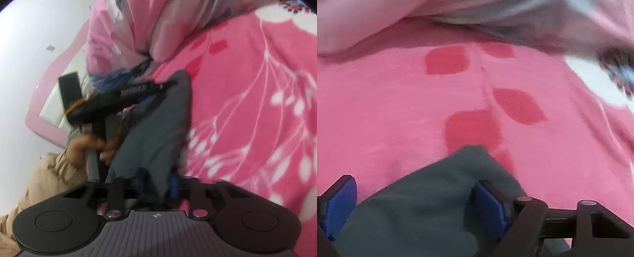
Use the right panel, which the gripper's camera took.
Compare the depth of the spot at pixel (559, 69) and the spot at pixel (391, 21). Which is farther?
spot at pixel (559, 69)
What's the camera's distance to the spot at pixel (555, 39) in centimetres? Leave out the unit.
34.2
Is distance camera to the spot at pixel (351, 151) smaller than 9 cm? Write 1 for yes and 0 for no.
0
